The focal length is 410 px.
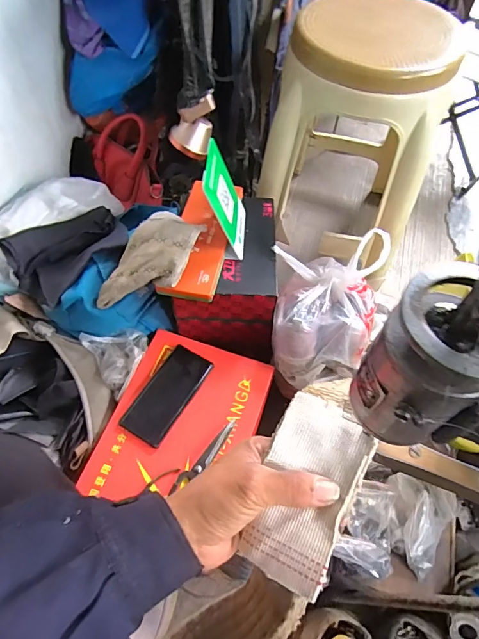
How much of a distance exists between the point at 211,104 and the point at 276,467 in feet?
1.879

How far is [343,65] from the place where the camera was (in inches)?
25.07

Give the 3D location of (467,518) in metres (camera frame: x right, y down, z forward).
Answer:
(0.380, 0.332, 0.688)

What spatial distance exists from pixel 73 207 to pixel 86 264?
14.6 cm

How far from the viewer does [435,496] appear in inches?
23.13

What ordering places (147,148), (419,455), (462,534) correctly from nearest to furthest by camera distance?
(419,455), (462,534), (147,148)

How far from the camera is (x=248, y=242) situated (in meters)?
0.689

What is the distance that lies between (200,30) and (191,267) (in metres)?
0.338

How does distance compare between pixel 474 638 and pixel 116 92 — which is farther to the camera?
pixel 116 92

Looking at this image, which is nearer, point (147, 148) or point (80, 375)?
point (80, 375)

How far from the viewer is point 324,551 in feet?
0.946

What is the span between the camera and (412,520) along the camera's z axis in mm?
558

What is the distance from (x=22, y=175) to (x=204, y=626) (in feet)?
2.543

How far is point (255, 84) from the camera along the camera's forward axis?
74.5 cm

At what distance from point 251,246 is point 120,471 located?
402 mm

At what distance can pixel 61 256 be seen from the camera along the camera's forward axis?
2.224 feet

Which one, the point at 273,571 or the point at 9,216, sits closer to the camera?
the point at 273,571

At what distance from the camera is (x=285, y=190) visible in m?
0.764

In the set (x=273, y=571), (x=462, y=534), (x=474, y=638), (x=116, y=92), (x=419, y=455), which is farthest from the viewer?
(x=116, y=92)

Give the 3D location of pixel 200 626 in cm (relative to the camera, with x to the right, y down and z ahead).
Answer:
(-4.3, 33.9, 45.6)

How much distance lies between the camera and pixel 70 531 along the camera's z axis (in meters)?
0.281

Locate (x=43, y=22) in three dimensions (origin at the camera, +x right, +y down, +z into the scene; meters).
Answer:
(-0.333, -0.506, 0.704)

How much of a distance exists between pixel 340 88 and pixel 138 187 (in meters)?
0.439
